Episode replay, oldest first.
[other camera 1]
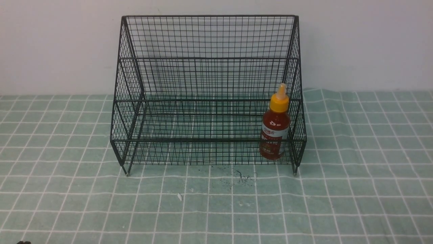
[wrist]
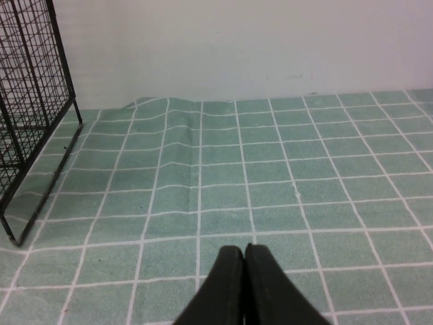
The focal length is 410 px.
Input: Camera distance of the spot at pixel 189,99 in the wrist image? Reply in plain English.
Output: By my estimate, the spot at pixel 189,99 in the wrist image is 59.9 cm from the camera.
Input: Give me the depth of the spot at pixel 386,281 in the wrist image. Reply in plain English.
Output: The spot at pixel 386,281 in the wrist image appears at a camera distance of 30.7 cm.
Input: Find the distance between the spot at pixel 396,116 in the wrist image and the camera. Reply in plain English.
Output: The camera is separated from the spot at pixel 396,116 in the wrist image by 53.8 cm.
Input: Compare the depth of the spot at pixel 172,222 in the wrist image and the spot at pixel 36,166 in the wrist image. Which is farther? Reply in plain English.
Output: Measured from the camera, the farther of the spot at pixel 172,222 in the wrist image and the spot at pixel 36,166 in the wrist image is the spot at pixel 36,166 in the wrist image.
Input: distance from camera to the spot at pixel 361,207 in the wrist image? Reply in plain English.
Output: The spot at pixel 361,207 in the wrist image is at a depth of 38.1 cm.
